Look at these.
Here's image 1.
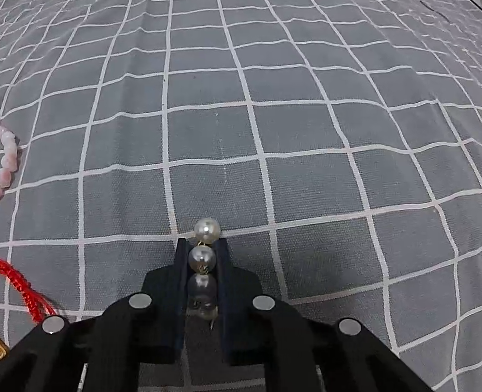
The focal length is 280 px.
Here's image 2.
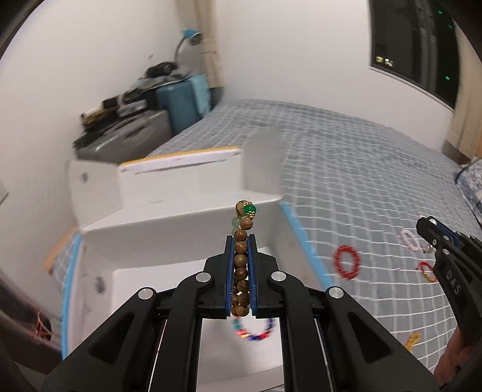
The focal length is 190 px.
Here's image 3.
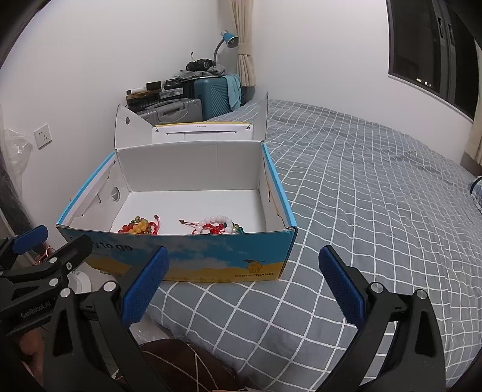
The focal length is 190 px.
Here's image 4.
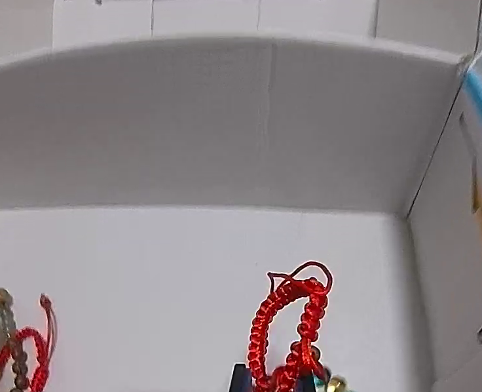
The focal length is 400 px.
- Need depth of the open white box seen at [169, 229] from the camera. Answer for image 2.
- Estimated at 26.2 cm.
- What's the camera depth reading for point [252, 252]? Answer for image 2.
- 9.7 cm.
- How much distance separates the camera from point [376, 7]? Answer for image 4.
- About 37.6 cm.
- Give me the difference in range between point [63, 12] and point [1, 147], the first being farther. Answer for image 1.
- It's 9.3 cm farther away.
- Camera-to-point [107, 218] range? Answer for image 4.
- 26.6 cm from the camera.
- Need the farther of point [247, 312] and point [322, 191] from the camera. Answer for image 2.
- The farther one is point [322, 191].
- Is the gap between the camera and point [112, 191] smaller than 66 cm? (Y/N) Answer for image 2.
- Y
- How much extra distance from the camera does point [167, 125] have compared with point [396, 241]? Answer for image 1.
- 2.4 cm.
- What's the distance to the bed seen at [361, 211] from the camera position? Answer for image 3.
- That's 38.3 cm.
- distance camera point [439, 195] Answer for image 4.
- 20.0 cm.
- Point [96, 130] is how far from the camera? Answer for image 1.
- The depth is 14.8 cm.
